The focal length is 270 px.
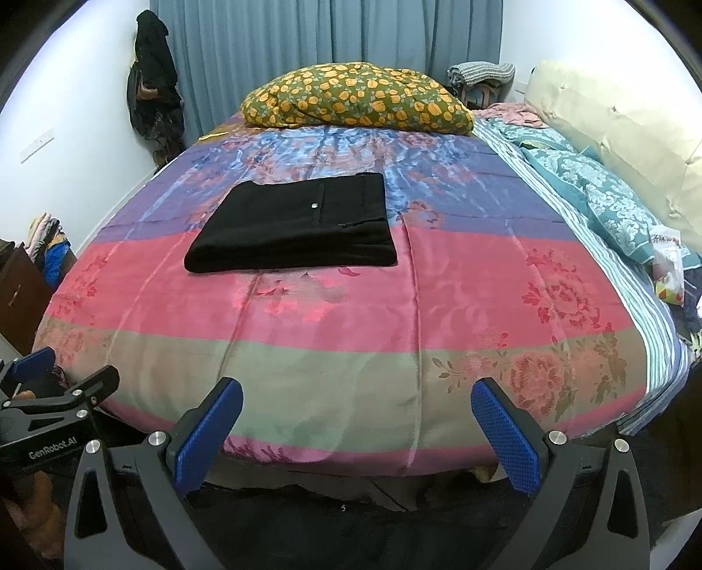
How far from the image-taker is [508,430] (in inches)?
2.99

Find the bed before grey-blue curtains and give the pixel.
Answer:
(306, 39)

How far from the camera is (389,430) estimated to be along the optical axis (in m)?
0.234

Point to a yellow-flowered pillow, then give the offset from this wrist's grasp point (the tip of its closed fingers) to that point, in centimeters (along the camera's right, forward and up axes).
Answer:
(355,99), offset (0.0, 66.8, 79.1)

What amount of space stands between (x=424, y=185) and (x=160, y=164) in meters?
2.660

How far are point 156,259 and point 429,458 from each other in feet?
1.743

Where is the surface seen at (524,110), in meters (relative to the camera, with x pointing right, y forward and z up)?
(0.921, 0.961, 1.039)

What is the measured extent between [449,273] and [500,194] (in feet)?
1.225

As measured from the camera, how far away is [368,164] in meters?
0.637

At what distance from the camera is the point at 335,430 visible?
0.235m

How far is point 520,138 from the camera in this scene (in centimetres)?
84.1

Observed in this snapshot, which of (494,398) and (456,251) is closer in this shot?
(494,398)

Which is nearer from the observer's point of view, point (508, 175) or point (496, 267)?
point (496, 267)

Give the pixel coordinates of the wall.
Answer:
[87, 95]

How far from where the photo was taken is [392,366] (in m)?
0.279

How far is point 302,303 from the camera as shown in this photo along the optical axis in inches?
13.08

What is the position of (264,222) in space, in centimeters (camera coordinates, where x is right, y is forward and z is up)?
(-14.4, 39.7, 12.5)

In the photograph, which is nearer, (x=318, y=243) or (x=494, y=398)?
(x=494, y=398)

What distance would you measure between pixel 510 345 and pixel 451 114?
92.1cm

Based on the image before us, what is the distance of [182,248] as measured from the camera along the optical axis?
413mm

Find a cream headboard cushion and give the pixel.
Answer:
[614, 122]
